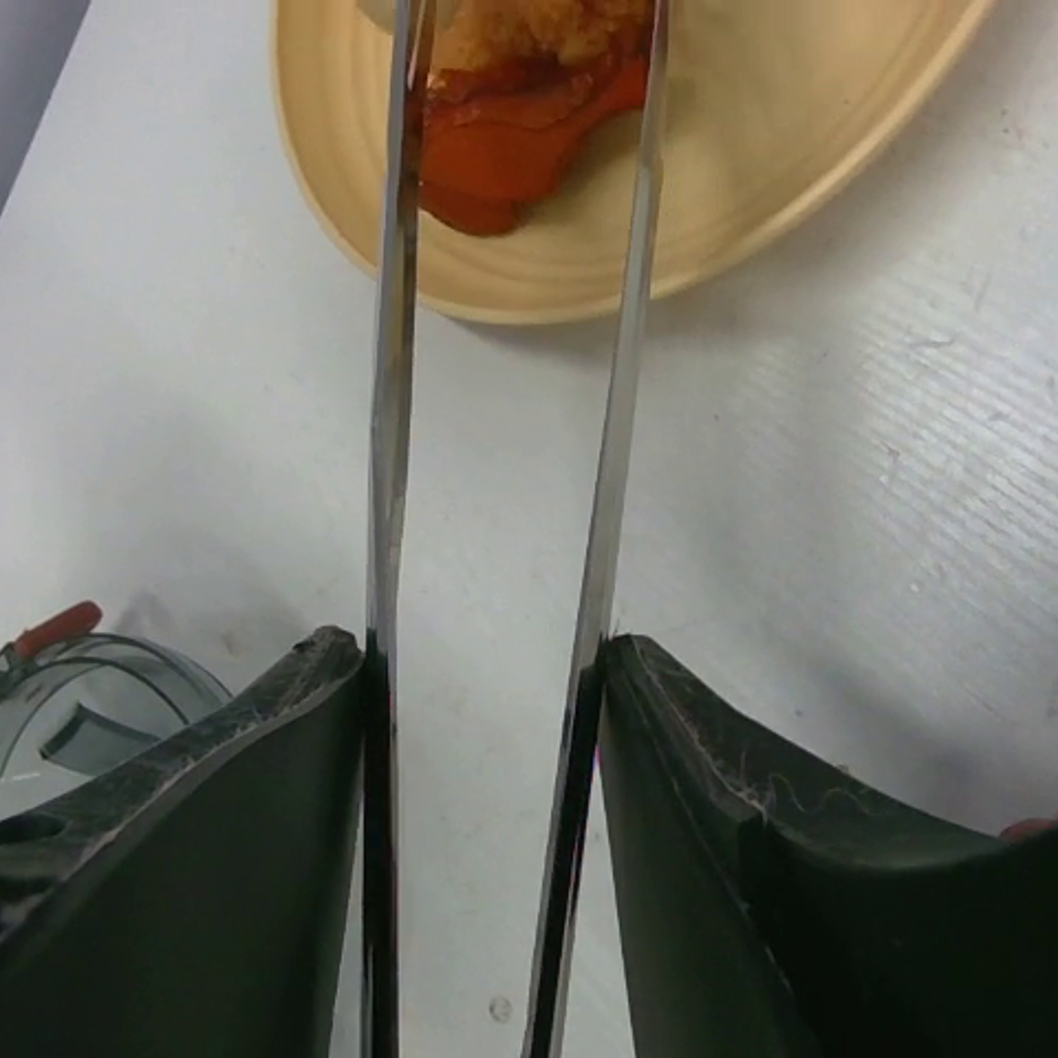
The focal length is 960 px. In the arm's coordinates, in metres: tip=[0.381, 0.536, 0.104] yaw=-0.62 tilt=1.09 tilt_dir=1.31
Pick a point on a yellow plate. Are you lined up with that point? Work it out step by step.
Yellow plate: pixel (801, 76)
Spot straight below the gripper: (694, 640)
Error right in the image ≈ 0.032 m
Error up in the image ≈ 0.122 m
Image right, in the arm's axes = (cos(yaw), sin(yaw)) = (cos(-0.62), sin(-0.62)) = (0.814, -0.581)
Image up, in the arm's axes = (-sin(yaw), cos(yaw)) = (0.581, 0.814)
Move = error right * image right + error up * image up = 0.032 * (0.814, -0.581) + 0.122 * (0.581, 0.814) = (0.097, 0.081) m
Goal = tip + move = (0.381, 0.536) + (0.097, 0.081) = (0.478, 0.617) m
Distance to move = sqrt(0.097^2 + 0.081^2) = 0.126 m
Lined up (within 0.02 m)? 0.126 >= 0.02, so no
